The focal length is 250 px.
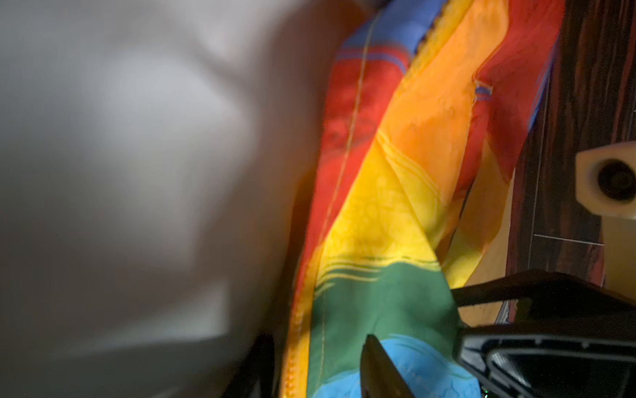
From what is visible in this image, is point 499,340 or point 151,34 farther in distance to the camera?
point 499,340

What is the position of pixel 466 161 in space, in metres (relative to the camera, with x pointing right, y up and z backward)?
(0.096, 0.022, -0.163)

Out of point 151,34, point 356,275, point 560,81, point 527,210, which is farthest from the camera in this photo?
point 527,210

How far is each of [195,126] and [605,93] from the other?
0.68m

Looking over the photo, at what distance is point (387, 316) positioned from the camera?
11.0 centimetres

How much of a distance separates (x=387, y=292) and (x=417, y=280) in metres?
0.02

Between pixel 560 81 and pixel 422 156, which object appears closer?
pixel 422 156

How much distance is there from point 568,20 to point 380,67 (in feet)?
2.15

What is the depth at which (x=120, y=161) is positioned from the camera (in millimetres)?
49

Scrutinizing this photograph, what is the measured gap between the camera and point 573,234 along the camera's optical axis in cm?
50.3

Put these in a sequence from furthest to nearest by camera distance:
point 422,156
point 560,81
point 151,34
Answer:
point 560,81 → point 422,156 → point 151,34

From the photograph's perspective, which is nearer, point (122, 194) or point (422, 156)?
point (122, 194)

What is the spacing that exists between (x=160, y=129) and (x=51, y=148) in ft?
0.06

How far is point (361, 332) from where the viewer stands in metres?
0.10

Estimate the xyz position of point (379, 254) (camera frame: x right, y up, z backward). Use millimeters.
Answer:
(25, -22, -102)

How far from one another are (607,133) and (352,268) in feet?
2.06

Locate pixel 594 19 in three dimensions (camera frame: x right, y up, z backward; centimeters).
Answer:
(47.6, 29.0, -44.5)

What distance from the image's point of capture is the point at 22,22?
3.9 centimetres

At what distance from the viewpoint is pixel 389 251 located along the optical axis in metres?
0.10

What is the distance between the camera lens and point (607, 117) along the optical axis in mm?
449

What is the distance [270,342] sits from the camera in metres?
0.09

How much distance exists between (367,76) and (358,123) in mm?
10

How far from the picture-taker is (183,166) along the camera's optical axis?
0.06 metres
